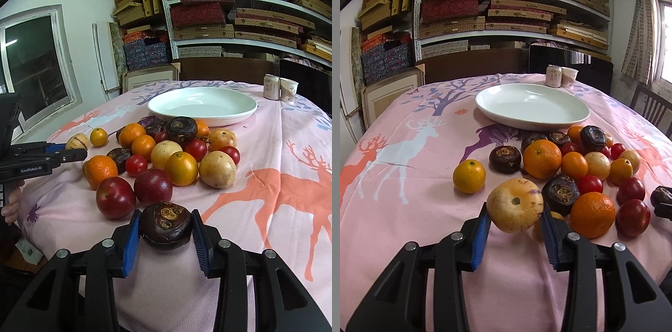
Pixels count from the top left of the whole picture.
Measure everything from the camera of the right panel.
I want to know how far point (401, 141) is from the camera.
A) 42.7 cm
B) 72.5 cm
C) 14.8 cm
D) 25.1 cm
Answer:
D)
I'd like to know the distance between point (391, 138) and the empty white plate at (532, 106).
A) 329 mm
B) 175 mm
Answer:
A)
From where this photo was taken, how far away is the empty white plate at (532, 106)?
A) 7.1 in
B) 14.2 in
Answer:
B)
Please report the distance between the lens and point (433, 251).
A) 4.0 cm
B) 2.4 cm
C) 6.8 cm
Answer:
C)
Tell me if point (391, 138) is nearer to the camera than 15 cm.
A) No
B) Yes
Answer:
A)
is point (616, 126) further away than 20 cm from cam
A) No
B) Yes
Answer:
B)
